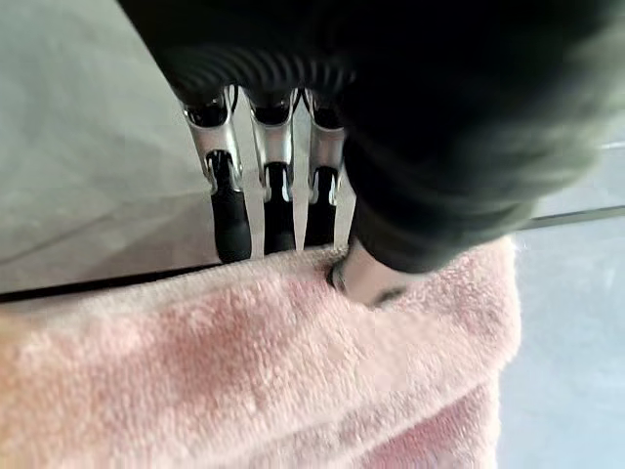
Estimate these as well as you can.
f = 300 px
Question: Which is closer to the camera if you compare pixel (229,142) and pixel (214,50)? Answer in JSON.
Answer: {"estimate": "pixel (214,50)"}

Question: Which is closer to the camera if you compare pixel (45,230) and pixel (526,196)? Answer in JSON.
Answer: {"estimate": "pixel (526,196)"}

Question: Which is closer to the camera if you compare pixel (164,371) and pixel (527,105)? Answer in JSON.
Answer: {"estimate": "pixel (527,105)"}

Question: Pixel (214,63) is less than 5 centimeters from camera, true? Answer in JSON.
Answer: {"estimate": false}

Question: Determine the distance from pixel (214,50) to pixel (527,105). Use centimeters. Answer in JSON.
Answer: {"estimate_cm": 6.0}

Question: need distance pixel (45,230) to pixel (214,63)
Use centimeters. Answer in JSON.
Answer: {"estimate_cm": 14.6}

